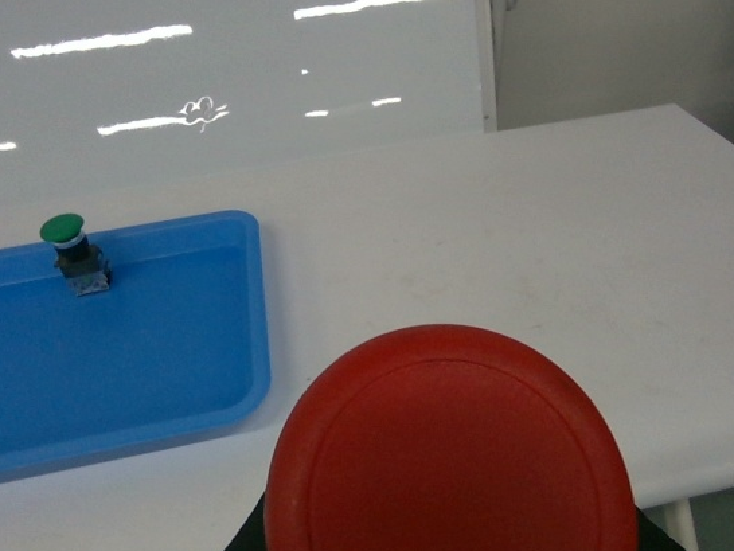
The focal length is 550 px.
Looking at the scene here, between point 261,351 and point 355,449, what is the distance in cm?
37.3

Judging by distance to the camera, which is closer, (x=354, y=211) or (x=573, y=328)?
(x=573, y=328)

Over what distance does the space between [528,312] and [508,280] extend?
0.04 meters

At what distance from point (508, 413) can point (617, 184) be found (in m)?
0.63

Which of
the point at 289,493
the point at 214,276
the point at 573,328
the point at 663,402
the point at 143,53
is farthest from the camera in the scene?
the point at 143,53

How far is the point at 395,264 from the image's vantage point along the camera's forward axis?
54.1cm

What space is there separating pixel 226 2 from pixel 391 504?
69.3cm

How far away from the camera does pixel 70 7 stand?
0.62m

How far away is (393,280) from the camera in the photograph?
1.722 ft

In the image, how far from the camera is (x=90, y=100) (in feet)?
2.15

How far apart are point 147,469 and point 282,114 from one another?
1.509 feet

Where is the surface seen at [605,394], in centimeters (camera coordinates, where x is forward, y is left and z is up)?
(41.6, -18.6, -9.3)

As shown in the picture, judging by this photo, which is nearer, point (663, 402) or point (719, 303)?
point (663, 402)

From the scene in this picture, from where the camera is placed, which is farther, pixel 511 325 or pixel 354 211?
pixel 354 211

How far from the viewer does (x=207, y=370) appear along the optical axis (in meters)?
0.45

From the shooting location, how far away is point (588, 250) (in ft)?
1.77

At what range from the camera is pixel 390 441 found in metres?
0.07

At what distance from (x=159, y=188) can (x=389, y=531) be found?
2.214ft

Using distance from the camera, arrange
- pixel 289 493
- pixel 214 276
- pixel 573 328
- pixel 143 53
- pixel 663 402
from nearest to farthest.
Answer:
1. pixel 289 493
2. pixel 663 402
3. pixel 573 328
4. pixel 214 276
5. pixel 143 53

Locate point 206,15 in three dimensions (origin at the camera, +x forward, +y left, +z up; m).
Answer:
(0.642, 0.189, 0.308)

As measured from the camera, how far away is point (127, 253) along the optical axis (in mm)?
553

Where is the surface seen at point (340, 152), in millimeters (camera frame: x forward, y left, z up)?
(710, 33, 160)

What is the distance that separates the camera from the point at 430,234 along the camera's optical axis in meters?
0.57
